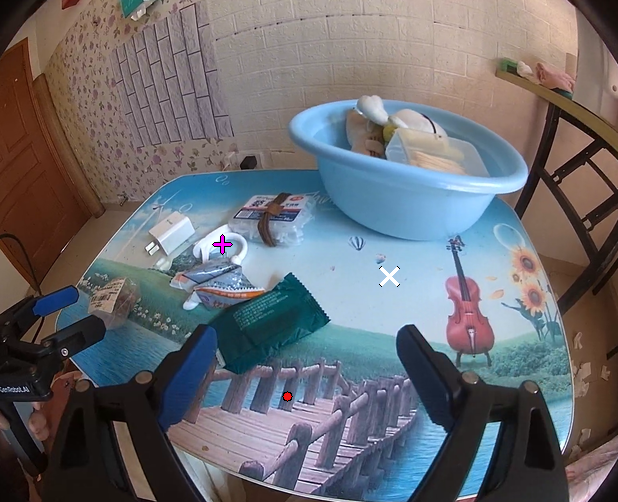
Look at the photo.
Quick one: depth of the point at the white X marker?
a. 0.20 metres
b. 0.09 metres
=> a
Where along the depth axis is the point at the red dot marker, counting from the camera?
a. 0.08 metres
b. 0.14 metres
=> b
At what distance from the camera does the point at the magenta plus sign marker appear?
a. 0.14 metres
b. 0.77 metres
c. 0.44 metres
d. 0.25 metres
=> d
